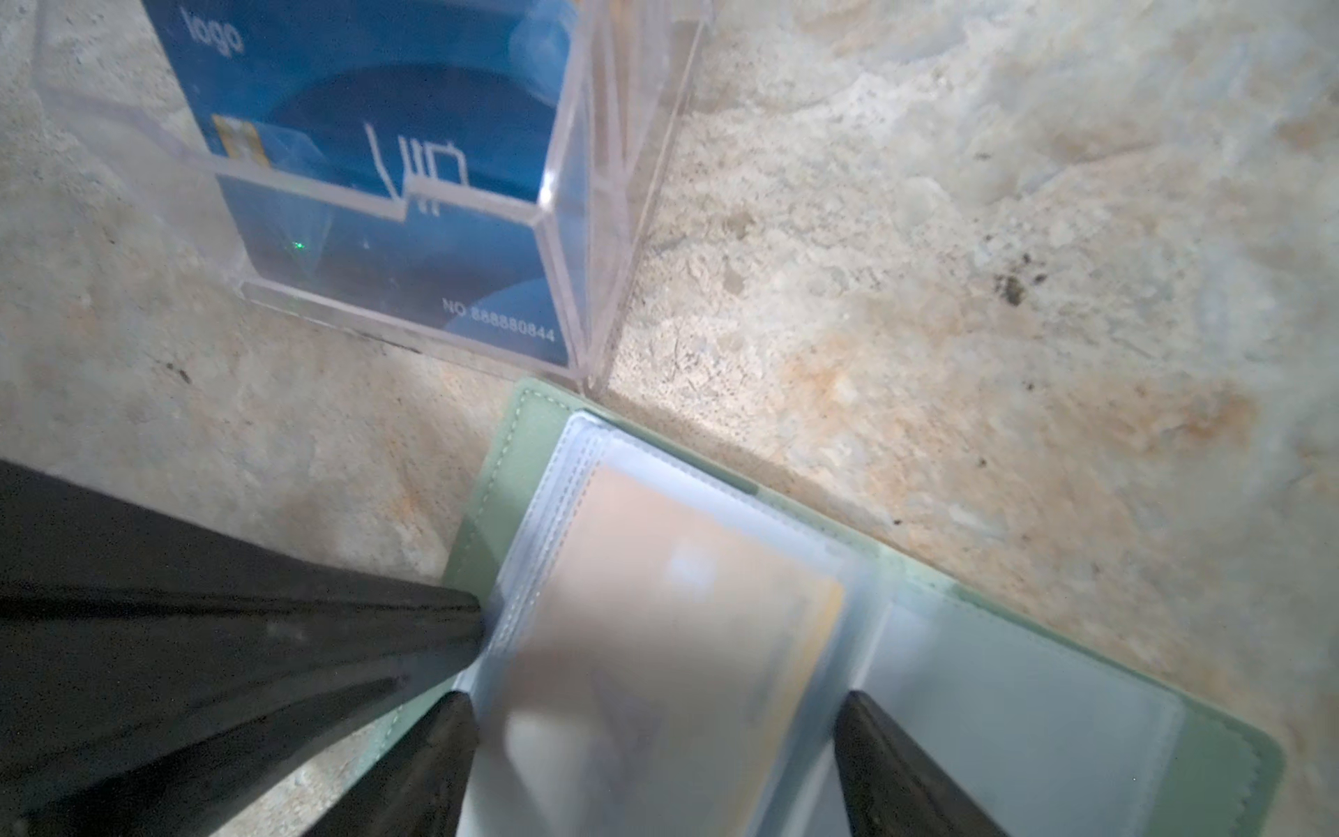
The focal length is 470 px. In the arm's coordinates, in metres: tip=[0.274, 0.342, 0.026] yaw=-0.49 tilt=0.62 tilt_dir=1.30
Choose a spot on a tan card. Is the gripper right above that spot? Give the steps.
Tan card: at (653, 616)
Where the gripper would land: (640, 720)
Gap right in the picture ≈ 0.003 m
Gap up in the picture ≈ 0.020 m
Picture right, in the arm's axes = (cos(yaw), sin(yaw)) = (cos(-0.49), sin(-0.49)) = (0.882, -0.471)
Picture up, in the arm's axes = (-sin(yaw), cos(yaw)) = (0.471, 0.882)
Move = gap right × picture right + gap up × picture up = 0.003 × (0.882, -0.471) + 0.020 × (0.471, 0.882) = (0.012, 0.016) m
Goal = tip + move = (0.274, 0.342) + (0.012, 0.016) = (0.286, 0.358) m
Distance to move = √(0.012² + 0.016²) = 0.02000 m
Lined up (within 0.02 m)? 0.02000 ≥ 0.02, so no
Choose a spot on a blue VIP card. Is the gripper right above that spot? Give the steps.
Blue VIP card: at (363, 290)
Where the gripper would land: (640, 720)
Gap right in the picture ≈ -0.064 m
Gap up in the picture ≈ 0.087 m
Picture right, in the arm's axes = (cos(yaw), sin(yaw)) = (cos(-0.49), sin(-0.49)) = (0.882, -0.471)
Picture up, in the arm's axes = (-sin(yaw), cos(yaw)) = (0.471, 0.882)
Move = gap right × picture right + gap up × picture up = -0.064 × (0.882, -0.471) + 0.087 × (0.471, 0.882) = (-0.015, 0.107) m
Goal = tip + move = (0.274, 0.342) + (-0.015, 0.107) = (0.259, 0.449) m
Distance to move = √((-0.015)² + 0.107²) = 0.108 m
Lined up (within 0.02 m)? 0.108 ≥ 0.02, so no
